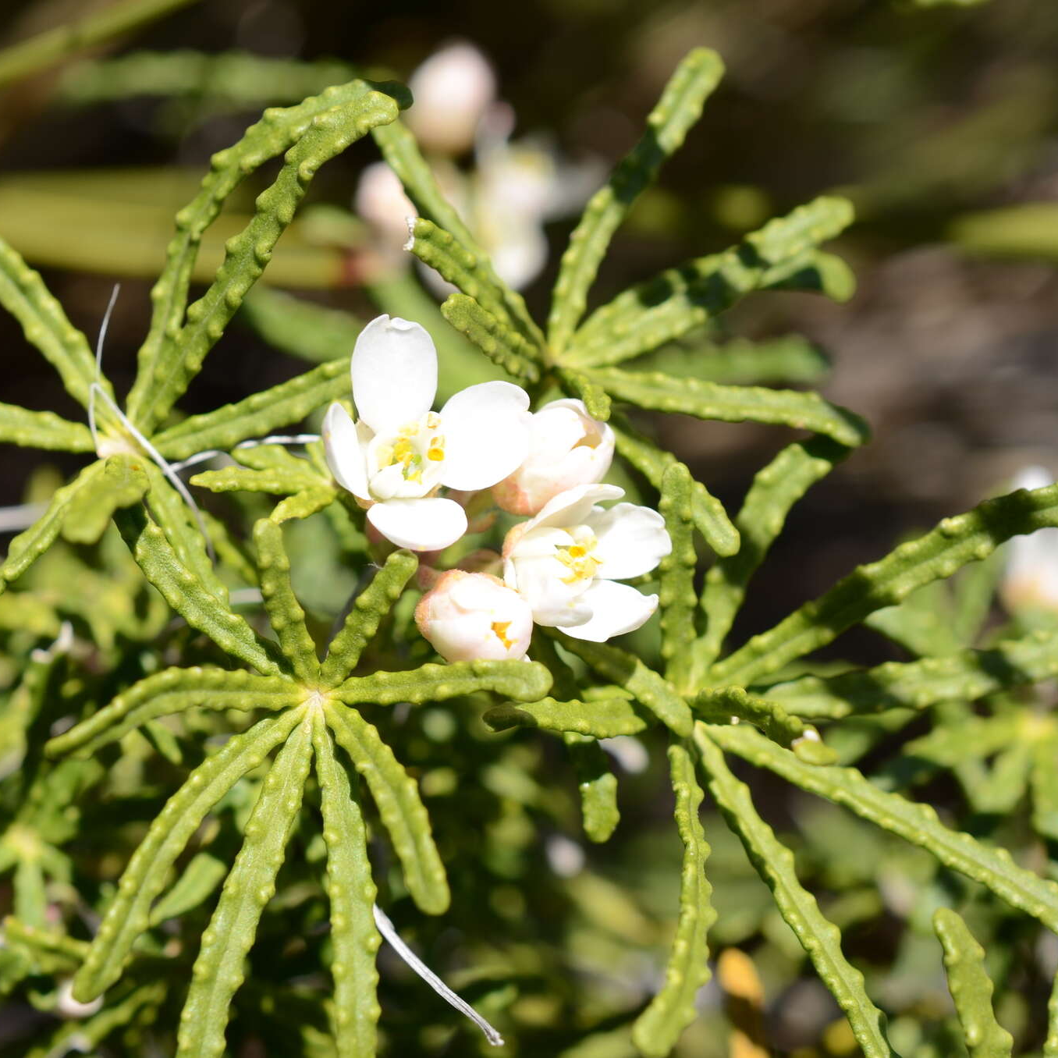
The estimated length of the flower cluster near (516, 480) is 3.3 cm.
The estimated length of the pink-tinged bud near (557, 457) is 1.1 cm.
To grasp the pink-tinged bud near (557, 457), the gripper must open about 0.7 cm.
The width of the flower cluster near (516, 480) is 2.3 cm.
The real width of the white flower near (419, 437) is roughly 2.0 cm.
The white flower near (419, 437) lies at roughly 15.2 cm from the camera.
